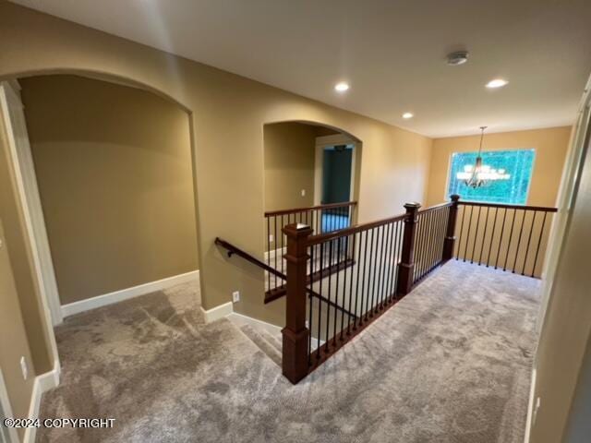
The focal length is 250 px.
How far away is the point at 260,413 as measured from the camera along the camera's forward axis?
1.60 metres

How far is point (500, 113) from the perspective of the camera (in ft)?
12.6

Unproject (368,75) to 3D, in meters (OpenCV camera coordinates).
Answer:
(0.73, -1.46, 2.48)

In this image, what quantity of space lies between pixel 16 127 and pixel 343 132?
3665 mm

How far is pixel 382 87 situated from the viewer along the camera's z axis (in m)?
2.80

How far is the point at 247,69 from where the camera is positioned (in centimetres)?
236

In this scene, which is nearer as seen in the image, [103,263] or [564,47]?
[564,47]

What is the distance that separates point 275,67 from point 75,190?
2420 mm

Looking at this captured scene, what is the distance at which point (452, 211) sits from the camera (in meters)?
4.08

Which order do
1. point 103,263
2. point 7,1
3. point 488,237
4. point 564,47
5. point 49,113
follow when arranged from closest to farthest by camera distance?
point 7,1 → point 564,47 → point 49,113 → point 103,263 → point 488,237

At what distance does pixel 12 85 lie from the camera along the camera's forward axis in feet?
6.79

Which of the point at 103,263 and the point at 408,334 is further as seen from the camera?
the point at 103,263

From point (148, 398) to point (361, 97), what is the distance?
367 cm

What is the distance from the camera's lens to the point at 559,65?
2160 mm

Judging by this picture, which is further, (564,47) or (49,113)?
(49,113)

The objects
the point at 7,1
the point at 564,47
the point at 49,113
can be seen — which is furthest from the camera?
the point at 49,113

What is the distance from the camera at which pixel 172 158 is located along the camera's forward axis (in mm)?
3232

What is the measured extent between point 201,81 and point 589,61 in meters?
3.29

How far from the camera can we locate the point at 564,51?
1918 millimetres

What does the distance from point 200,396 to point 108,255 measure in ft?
6.83

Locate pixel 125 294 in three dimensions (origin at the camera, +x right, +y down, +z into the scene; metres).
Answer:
(-2.10, 0.90, 3.06)

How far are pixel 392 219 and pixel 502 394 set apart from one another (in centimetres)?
157

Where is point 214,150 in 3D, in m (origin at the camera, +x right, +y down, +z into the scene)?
(-0.78, -0.68, 2.39)
